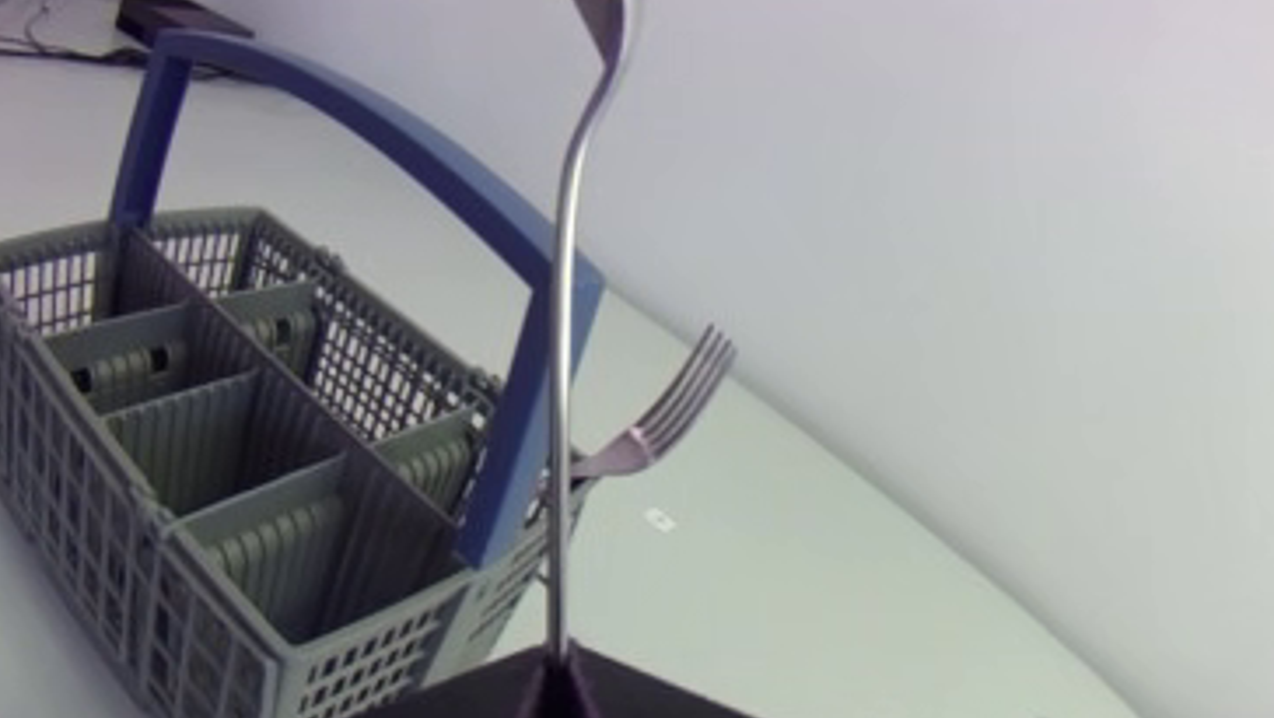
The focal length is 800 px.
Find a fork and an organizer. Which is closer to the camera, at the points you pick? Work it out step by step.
Fork: pixel (649, 439), depth ≈ 28.4 cm
Organizer: pixel (306, 541), depth ≈ 24.5 cm
Depths: 24.5 < 28.4
Answer: organizer
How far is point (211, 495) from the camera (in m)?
0.278
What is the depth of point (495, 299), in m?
0.663
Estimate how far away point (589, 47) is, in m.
0.738
